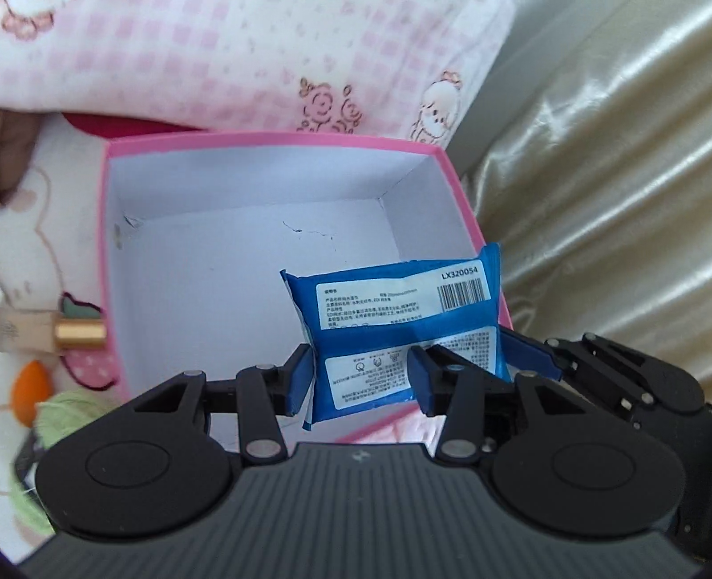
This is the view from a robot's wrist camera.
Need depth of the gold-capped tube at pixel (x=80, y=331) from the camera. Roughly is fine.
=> Looks like 176 mm.
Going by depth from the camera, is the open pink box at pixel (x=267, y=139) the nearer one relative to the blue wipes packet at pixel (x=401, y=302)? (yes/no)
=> No.
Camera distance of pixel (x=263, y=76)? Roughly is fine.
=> 261 mm, roughly.
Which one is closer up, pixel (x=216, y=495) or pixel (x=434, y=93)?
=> Pixel (x=216, y=495) is nearer the lens.
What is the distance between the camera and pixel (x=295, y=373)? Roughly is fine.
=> Somewhere near 114 mm.
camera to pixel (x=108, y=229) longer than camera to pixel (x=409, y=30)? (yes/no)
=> No.
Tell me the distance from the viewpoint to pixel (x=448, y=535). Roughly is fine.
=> Estimated at 36 mm.
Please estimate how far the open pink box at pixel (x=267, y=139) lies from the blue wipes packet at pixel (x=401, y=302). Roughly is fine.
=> My estimate is 144 mm.
